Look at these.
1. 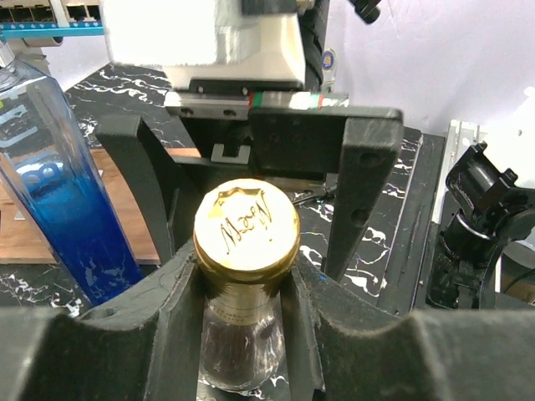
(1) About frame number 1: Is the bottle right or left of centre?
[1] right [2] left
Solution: [2] left
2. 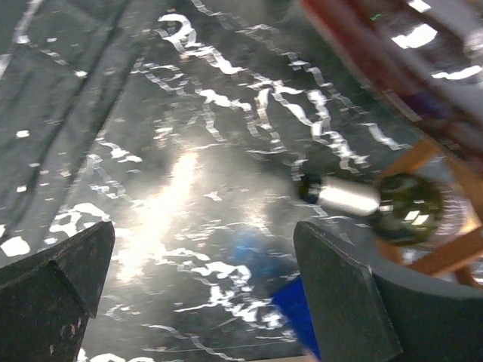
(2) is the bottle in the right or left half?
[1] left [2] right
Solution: [2] right
